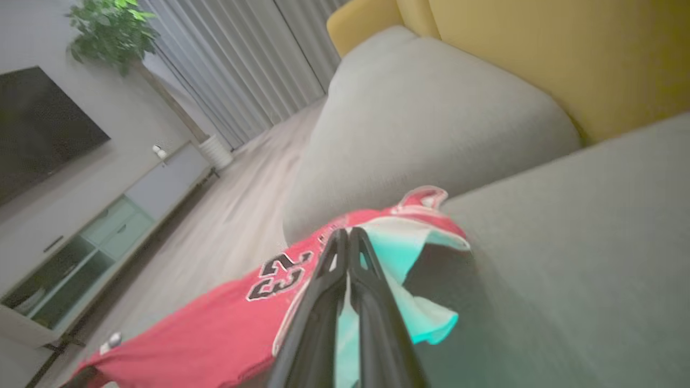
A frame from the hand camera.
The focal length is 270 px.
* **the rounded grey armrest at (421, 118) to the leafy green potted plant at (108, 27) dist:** 136 inches.
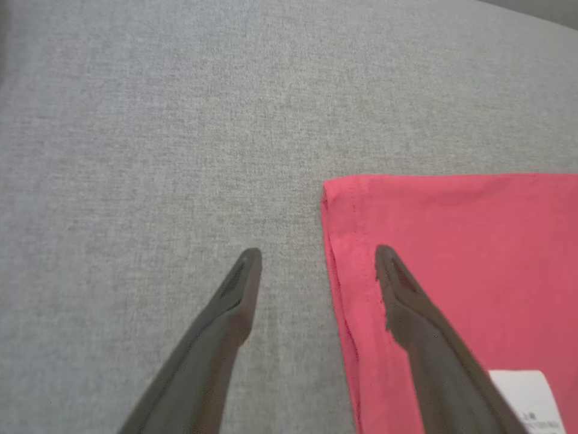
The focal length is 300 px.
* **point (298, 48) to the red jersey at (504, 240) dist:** 6 inches.
